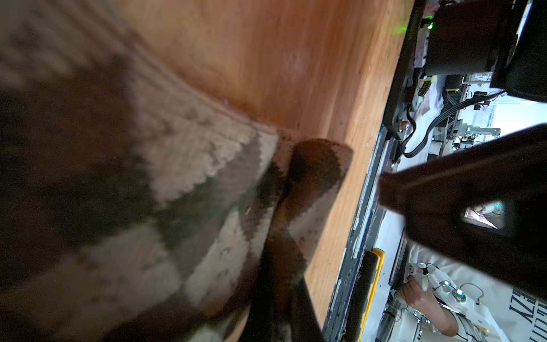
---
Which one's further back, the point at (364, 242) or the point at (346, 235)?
The point at (364, 242).

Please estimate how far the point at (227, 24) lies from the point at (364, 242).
10.0 inches.

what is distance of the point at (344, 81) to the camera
4.7 inches.

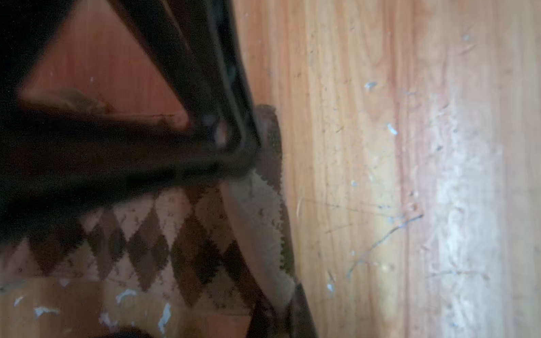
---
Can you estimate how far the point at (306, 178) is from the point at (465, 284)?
2.7 inches.

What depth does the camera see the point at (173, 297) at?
4.7 inches.

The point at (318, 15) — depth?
3.9 inches.

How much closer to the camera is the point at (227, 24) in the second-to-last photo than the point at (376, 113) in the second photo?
1.3 inches.

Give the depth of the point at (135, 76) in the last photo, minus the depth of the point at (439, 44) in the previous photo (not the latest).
-2.3 inches.

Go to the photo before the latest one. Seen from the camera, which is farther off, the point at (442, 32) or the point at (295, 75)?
The point at (442, 32).

